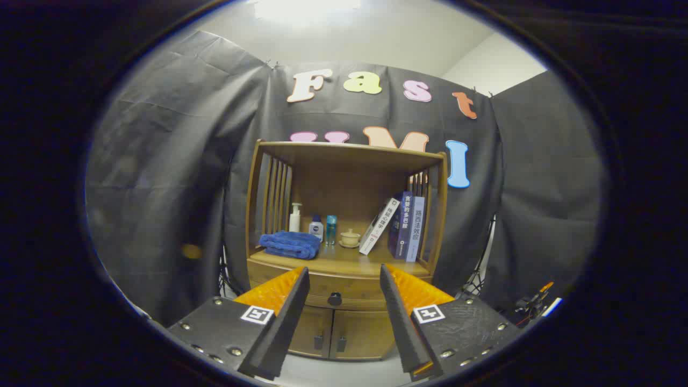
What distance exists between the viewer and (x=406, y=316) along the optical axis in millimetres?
66

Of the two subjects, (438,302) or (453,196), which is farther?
(453,196)

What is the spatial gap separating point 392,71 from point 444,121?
0.547m

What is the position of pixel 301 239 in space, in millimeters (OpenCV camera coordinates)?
(-154, 149, 559)

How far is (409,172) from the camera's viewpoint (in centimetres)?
70.5

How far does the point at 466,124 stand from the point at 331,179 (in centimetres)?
97.8

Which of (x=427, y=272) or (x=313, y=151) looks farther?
(x=313, y=151)

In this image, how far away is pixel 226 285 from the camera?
2.636 ft

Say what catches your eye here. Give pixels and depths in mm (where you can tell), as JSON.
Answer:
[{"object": "wooden cabinet", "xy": [344, 226], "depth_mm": 799}, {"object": "ceiling light", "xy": [306, 9]}]

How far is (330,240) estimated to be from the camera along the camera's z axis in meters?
0.714

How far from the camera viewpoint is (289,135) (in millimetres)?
881

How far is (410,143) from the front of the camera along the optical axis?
839 millimetres

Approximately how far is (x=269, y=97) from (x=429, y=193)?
1.119 metres

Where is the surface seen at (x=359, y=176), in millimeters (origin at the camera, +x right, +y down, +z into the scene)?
(51, -131, 801)

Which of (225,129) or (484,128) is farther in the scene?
(484,128)

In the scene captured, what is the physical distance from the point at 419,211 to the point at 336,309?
0.443 meters

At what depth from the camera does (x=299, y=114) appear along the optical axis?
0.888 metres

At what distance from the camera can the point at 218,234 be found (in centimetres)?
71.5
